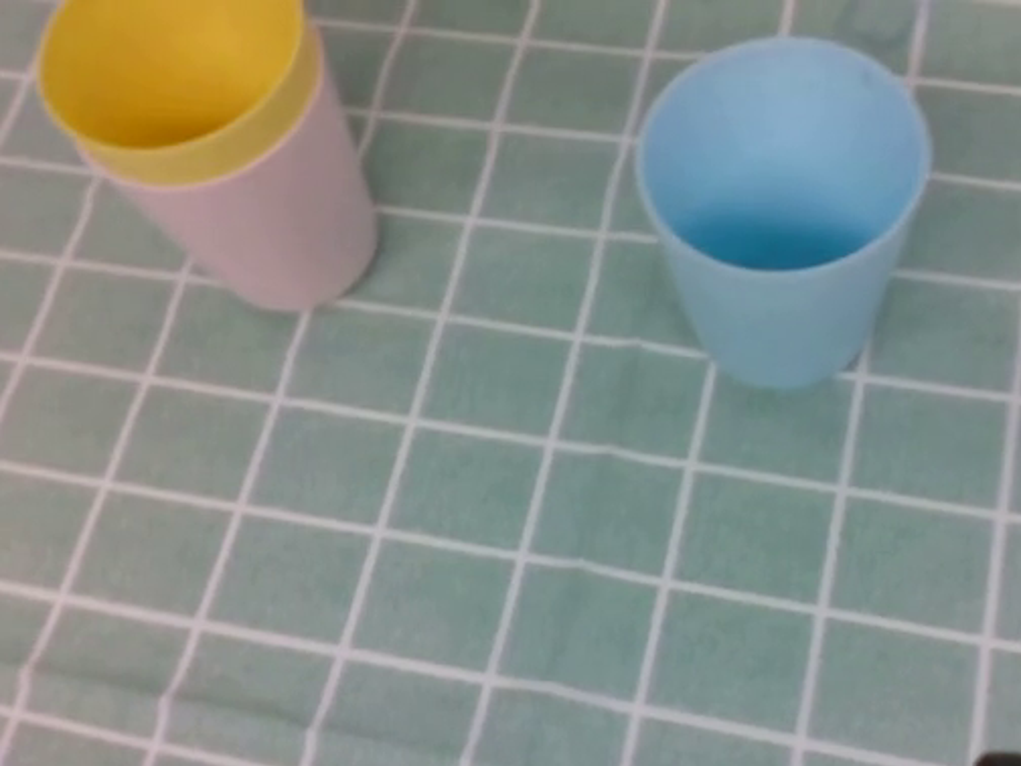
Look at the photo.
the light blue cup grasp width (mm): 76
